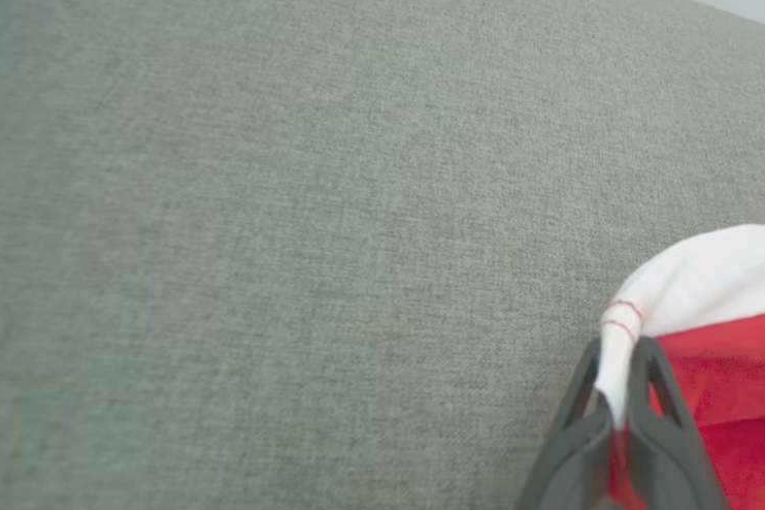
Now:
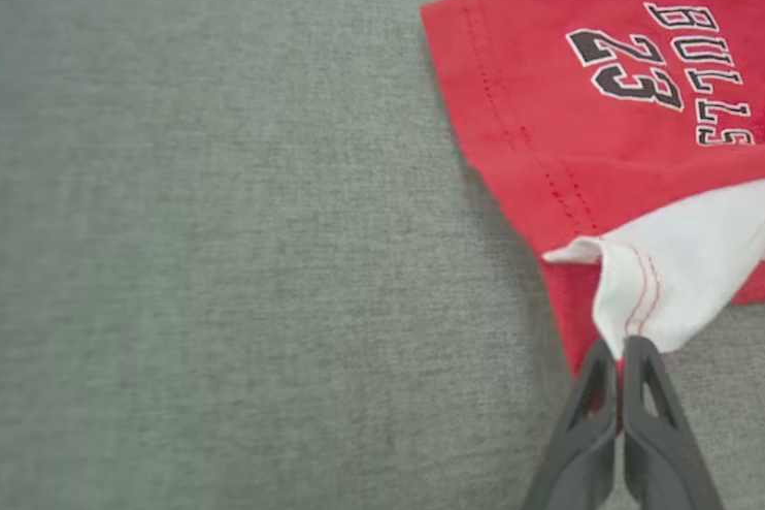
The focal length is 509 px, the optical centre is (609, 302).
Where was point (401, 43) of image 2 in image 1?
[517, 133]
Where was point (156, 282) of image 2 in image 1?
[282, 332]
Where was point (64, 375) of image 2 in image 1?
[186, 411]
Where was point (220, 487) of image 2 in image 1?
out of view
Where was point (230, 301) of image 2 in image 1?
[345, 359]
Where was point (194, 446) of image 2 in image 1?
[295, 497]
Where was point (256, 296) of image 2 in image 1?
[369, 357]
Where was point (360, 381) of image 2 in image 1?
[453, 452]
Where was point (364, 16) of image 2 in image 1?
[487, 105]
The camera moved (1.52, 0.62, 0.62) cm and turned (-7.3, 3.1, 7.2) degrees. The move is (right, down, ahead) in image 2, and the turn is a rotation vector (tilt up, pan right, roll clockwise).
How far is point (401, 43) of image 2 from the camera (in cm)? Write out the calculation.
Match in image 1: (517, 133)
Lens distortion: small
With the camera's turn undone = (517, 133) rotated by (7.3, -3.1, -7.2) degrees = (457, 71)
Disparity in x = 457 − 401 = 56 px
Pixels from centre = 457 − 609 = -152 px
Depth = (focal length × move right − pixels from centre × move ahead) / disparity = (509 × 1.52 − (-152) × 0.62) / 56 = (773.68 − (-94.24)) / 56 = 867.92 / 56 = 15.5 cm
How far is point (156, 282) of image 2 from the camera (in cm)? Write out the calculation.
Match in image 1: (282, 332)
Lens distortion: too large to triangulate
Estimated depth ≈ 10.0 cm
